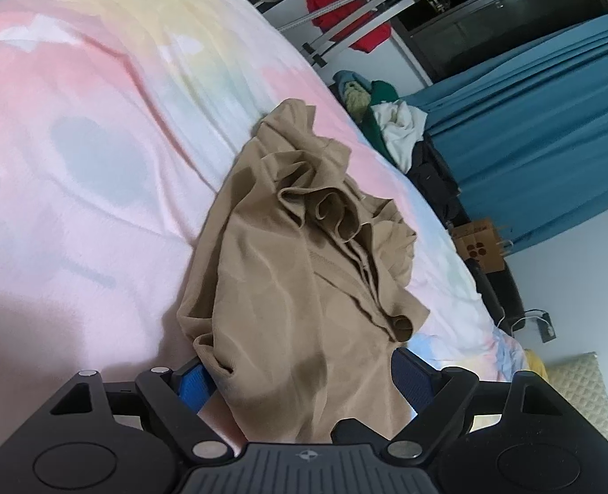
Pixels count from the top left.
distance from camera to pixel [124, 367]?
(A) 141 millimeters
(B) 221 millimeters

(A)

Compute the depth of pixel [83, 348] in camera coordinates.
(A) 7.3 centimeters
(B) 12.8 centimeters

(B)

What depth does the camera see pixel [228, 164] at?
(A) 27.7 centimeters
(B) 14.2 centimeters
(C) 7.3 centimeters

(A)

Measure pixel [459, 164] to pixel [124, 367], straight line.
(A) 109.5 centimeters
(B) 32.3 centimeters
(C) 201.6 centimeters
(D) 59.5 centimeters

(C)

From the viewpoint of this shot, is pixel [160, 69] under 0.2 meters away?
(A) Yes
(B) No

(B)

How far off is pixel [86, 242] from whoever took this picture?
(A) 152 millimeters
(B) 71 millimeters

(A)

